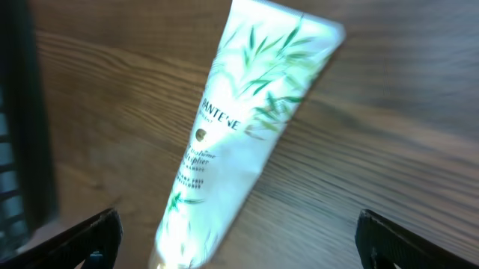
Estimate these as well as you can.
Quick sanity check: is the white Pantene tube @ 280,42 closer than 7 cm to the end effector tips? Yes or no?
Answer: no
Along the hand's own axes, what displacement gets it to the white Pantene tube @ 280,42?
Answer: 2.3 cm to the right, 6.2 cm up and 6.6 cm forward
